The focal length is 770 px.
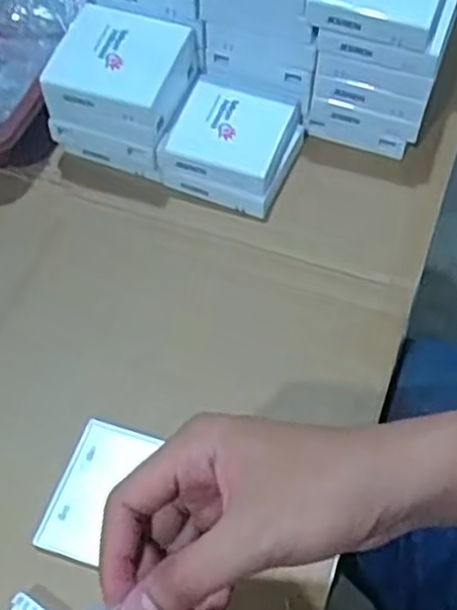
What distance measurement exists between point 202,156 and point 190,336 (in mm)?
132

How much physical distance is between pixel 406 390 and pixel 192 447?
0.851 ft

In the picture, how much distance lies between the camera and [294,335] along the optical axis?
54.1cm

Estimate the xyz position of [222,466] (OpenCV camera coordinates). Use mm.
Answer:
(-2, 69, 325)

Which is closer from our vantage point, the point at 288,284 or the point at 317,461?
the point at 317,461

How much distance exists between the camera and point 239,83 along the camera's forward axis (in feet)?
1.965

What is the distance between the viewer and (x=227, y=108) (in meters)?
0.590

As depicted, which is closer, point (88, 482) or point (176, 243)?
point (88, 482)

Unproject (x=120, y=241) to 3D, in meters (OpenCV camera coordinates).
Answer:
(-0.080, -0.047, 0.581)

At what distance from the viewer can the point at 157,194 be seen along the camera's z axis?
607mm

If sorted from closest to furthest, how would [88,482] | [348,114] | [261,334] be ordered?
[88,482] < [261,334] < [348,114]

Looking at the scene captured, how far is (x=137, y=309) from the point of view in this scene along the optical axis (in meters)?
0.569

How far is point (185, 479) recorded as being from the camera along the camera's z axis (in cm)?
32.6

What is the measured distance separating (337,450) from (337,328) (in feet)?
0.730

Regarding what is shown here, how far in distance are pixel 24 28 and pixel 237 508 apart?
1.616 ft

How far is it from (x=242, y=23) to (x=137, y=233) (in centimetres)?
16.8

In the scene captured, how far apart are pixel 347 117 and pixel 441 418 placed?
0.327 metres

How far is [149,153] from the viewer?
578 millimetres

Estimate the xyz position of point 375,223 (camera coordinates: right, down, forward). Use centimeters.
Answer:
(11.2, -6.1, 58.6)

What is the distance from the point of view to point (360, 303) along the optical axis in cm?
55.2

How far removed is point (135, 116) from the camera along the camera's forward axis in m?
0.551

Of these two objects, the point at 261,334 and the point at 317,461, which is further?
the point at 261,334

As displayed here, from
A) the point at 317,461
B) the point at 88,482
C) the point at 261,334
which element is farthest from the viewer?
the point at 261,334
